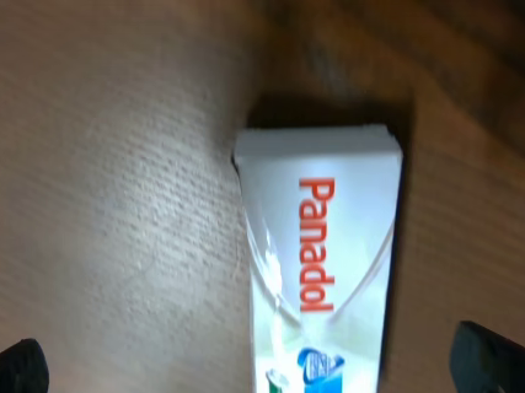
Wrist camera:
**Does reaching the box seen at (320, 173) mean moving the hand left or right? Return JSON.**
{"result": "right"}

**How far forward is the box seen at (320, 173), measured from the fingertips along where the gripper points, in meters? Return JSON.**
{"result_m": 0.043}

